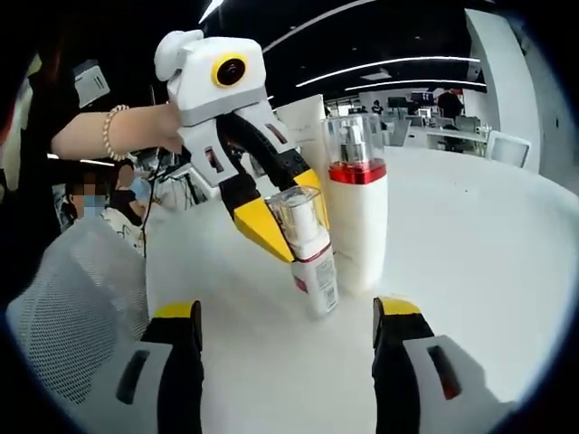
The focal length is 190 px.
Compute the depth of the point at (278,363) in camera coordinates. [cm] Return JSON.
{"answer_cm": 12.8}
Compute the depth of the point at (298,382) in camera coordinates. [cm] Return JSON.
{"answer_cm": 10.8}
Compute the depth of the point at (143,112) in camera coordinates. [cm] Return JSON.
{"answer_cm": 13.2}
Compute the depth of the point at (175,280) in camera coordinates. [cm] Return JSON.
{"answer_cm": 25.8}
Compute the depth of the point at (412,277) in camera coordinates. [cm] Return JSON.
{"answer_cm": 17.2}
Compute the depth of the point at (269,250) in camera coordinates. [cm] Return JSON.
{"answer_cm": 12.4}
